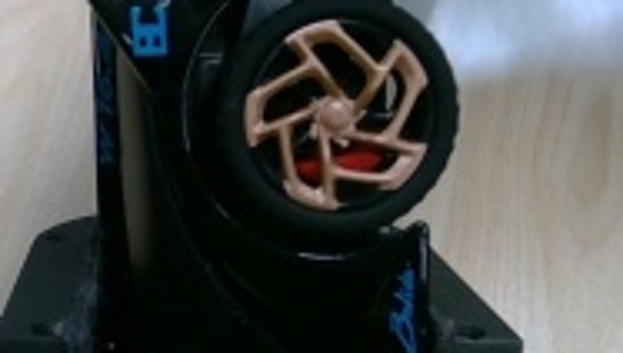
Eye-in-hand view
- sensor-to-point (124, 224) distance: 0.08 metres
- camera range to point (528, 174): 0.22 metres
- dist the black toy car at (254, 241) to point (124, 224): 0.02 metres
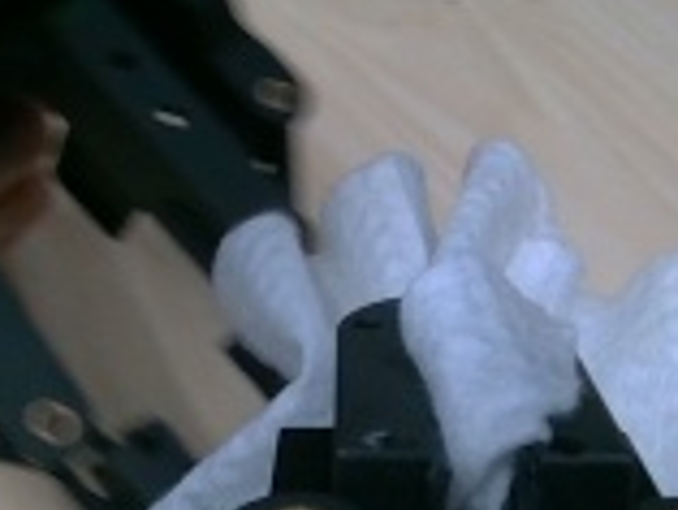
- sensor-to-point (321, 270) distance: 0.12 metres
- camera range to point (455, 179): 0.24 metres
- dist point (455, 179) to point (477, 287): 0.15 metres
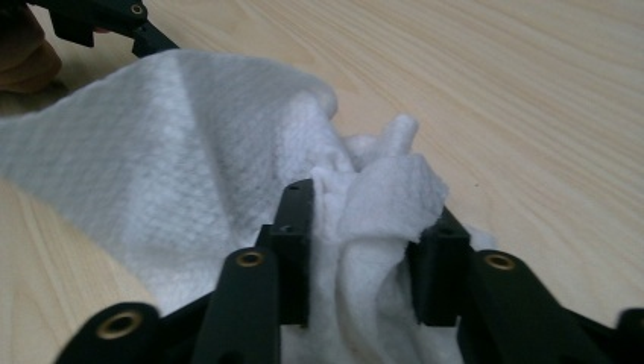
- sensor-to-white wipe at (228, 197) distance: 0.11 metres
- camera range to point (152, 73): 0.09 metres
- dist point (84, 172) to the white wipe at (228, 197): 0.05 metres
